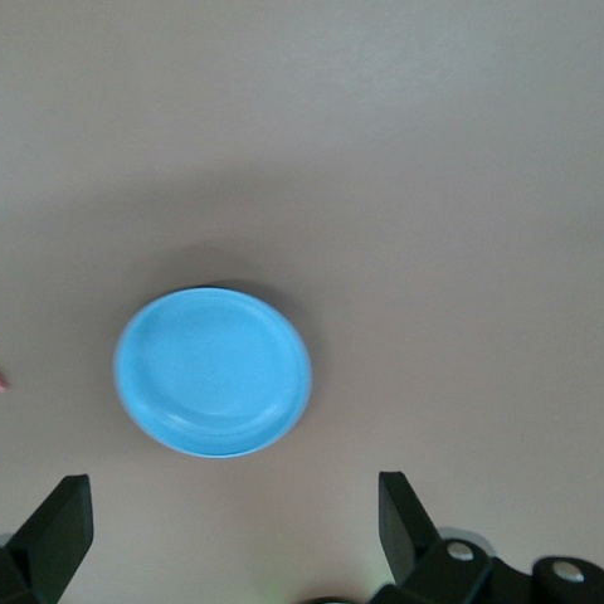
**Project the fingertip-to-blue plate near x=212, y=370 vector onto the approach axis: how long is it?**
About 14 inches.

**Follow the gripper's pointing line: does it get within 1 inch of the blue plate? Write 1 for yes and 0 for no.**
0

